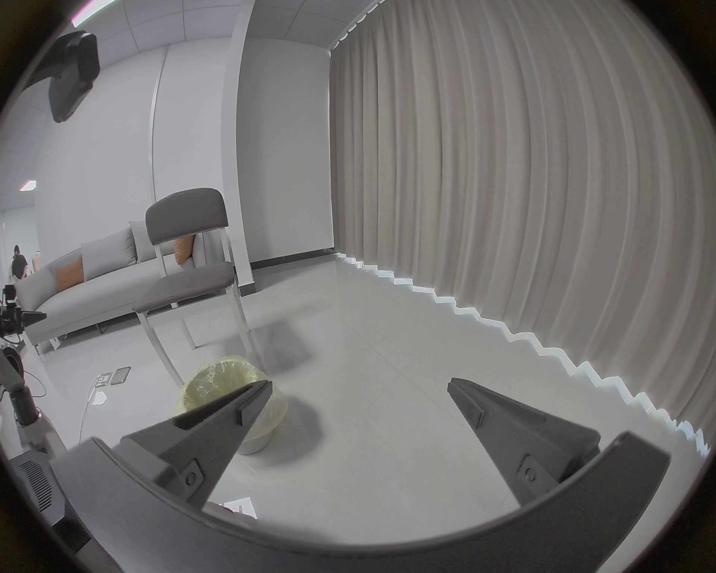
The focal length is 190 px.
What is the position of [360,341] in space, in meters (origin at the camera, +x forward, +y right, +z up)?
(0.962, 0.010, -0.274)

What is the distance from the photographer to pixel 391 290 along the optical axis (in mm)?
1538

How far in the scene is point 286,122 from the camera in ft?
5.58

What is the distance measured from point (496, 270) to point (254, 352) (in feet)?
4.42

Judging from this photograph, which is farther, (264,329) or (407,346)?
(264,329)

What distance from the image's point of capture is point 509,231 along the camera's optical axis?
2.669 feet

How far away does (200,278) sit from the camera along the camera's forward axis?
0.61 metres

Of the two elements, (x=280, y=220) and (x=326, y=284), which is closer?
(x=326, y=284)

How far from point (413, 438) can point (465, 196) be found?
49.60 inches

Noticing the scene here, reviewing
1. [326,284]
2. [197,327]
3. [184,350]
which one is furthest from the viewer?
[326,284]

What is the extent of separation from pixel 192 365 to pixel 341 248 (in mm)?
2003

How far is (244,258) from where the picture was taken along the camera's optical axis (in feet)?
4.60

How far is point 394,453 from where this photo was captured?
46.4 centimetres

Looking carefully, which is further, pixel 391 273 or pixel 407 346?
pixel 391 273

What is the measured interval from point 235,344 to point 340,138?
7.417 feet

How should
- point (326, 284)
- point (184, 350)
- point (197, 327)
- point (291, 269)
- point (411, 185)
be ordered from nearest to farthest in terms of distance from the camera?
point (184, 350), point (197, 327), point (411, 185), point (326, 284), point (291, 269)

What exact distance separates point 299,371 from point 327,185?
7.246ft

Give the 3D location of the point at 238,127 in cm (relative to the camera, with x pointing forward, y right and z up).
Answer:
(144.7, -124.9, 166.5)

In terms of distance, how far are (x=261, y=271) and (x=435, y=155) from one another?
6.525ft

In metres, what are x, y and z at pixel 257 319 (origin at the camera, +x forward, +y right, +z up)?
(1.154, -0.648, -0.204)

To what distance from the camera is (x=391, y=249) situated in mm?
1696

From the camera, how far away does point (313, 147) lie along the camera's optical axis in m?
1.98

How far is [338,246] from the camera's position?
249.4 cm
